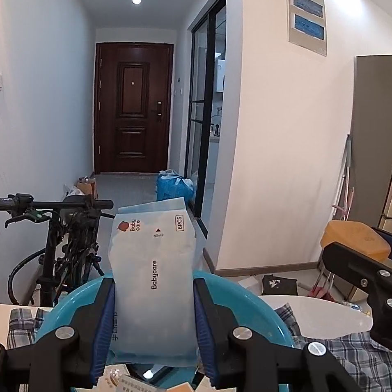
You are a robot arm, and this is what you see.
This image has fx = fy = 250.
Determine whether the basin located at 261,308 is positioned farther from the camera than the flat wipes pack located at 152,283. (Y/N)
Y
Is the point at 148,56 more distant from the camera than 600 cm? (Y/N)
N
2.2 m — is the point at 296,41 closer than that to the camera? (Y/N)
Y
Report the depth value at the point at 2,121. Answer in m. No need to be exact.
0.92 m
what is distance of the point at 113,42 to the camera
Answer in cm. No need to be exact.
321 cm
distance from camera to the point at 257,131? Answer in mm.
1453 mm
